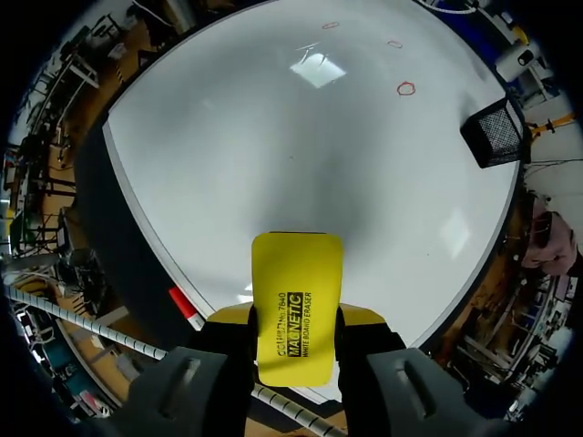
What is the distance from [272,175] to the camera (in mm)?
172

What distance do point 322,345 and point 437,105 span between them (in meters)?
0.310

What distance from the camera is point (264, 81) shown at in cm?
17.1

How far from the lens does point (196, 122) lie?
169 millimetres

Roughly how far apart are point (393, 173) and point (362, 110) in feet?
0.250

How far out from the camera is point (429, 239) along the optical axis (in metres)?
0.177

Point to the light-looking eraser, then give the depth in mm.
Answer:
(296,278), 90 mm

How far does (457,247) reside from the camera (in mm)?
179

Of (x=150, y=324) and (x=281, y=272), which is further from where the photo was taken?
(x=150, y=324)

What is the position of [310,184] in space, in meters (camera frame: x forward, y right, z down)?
(0.173, 0.013, -0.035)

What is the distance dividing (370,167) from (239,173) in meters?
0.127

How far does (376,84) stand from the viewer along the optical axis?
0.174 metres

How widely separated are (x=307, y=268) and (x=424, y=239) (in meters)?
0.160

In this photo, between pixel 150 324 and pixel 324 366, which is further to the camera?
pixel 150 324

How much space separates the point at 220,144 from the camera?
6.71 inches

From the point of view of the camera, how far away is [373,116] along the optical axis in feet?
0.572

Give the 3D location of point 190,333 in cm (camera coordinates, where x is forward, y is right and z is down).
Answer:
(16.9, -12.1, 12.7)
